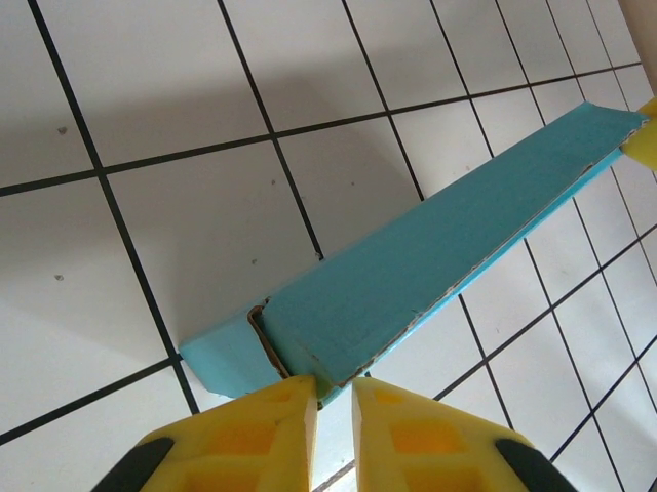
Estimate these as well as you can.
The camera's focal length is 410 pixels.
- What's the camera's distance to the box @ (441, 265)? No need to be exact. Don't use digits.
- one hundred fourteen millimetres
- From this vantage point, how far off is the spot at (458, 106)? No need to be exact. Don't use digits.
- three hundred forty-six millimetres
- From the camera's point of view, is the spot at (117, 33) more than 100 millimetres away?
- yes
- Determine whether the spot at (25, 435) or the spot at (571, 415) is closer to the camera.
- the spot at (25, 435)
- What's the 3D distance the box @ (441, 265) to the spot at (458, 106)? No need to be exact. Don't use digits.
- two hundred seventy-six millimetres
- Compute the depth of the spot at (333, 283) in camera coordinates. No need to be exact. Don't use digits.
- one hundred fourteen millimetres
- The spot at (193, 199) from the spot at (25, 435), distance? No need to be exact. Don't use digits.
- one hundred twenty-nine millimetres
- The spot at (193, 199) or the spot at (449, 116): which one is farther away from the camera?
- the spot at (449, 116)
